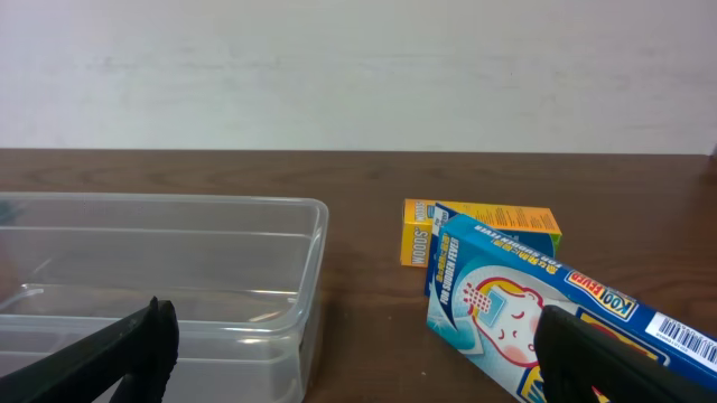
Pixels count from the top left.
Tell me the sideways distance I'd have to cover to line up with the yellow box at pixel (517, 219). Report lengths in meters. Right: 0.148 m.
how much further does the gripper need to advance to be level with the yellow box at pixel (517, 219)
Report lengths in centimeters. 22.6 cm.
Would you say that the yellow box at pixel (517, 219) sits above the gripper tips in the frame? Yes.
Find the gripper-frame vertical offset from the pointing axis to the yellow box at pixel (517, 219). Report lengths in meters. Down: 0.085 m.
